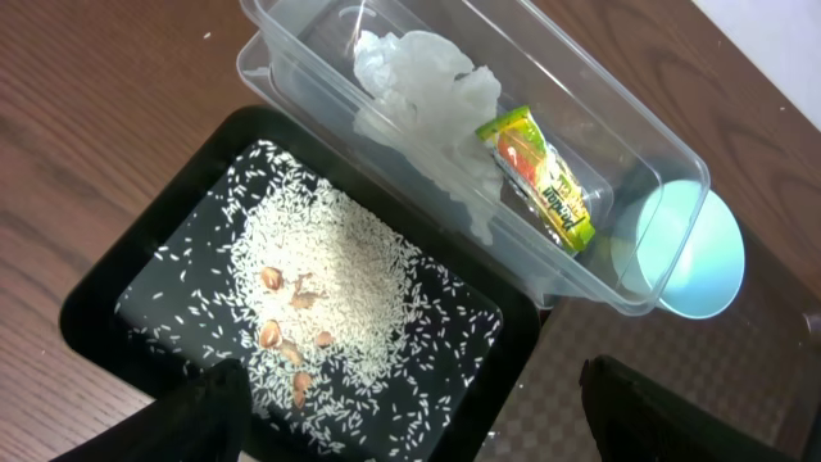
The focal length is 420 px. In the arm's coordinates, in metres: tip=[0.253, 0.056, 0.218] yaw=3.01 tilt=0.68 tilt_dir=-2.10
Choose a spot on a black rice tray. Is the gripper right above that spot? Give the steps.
Black rice tray: at (403, 347)
Where the gripper would land: (320, 323)
Error right in the image ≈ 0.064 m
Error up in the image ≈ -0.018 m
Image right, in the arm's axes = (cos(yaw), sin(yaw)) = (cos(3.01), sin(3.01)) = (-0.991, 0.131)
Image up, in the arm's axes = (-sin(yaw), cos(yaw)) = (-0.131, -0.991)
Move = error right * image right + error up * image up = 0.064 * (-0.991, 0.131) + (-0.018) * (-0.131, -0.991) = (-0.061, 0.026) m
Target = tip + move = (0.253, 0.056) + (-0.061, 0.026) = (0.192, 0.082) m
Length of the move = sqrt((-0.061)^2 + 0.026^2) = 0.066 m
Lined up (within 0.02 m)? 0.066 >= 0.02, so no
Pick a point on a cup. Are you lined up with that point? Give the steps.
Cup: at (699, 293)
Where the gripper would land: (320, 323)
Error right in the image ≈ 0.331 m
Error up in the image ≈ 0.027 m
Image right, in the arm's axes = (cos(yaw), sin(yaw)) = (cos(3.01), sin(3.01)) = (-0.991, 0.131)
Image up, in the arm's axes = (-sin(yaw), cos(yaw)) = (-0.131, -0.991)
Move = error right * image right + error up * image up = 0.331 * (-0.991, 0.131) + 0.027 * (-0.131, -0.991) = (-0.332, 0.017) m
Target = tip + move = (0.253, 0.056) + (-0.332, 0.017) = (-0.079, 0.073) m
Length of the move = sqrt((-0.332)^2 + 0.017^2) = 0.332 m
Lined up (within 0.02 m)? 0.332 >= 0.02, so no
